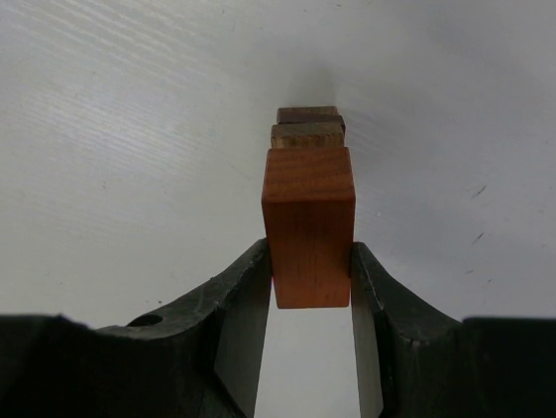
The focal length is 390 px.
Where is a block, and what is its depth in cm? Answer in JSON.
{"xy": [309, 187], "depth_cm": 12.8}
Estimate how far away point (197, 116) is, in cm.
19.2
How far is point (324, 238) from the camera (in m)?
0.135
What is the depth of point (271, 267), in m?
0.141
